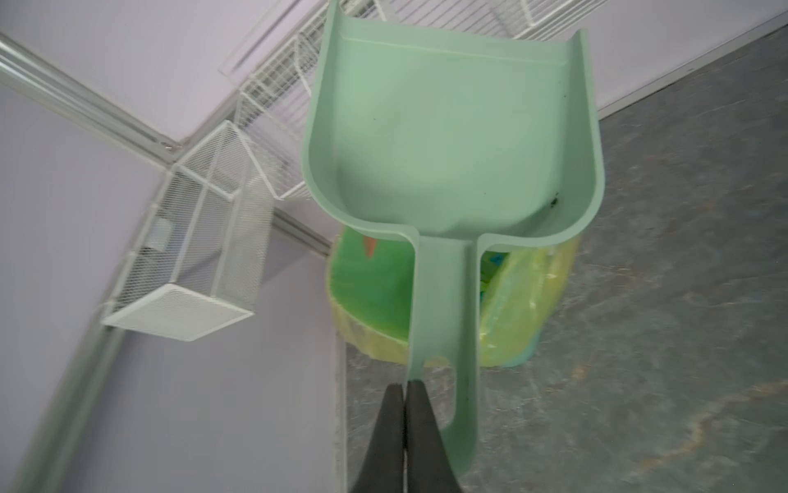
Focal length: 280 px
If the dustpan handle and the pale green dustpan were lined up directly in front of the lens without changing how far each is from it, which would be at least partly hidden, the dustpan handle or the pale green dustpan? the pale green dustpan
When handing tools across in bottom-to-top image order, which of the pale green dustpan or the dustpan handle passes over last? the pale green dustpan
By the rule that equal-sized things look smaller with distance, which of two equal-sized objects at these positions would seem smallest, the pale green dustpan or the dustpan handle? the pale green dustpan
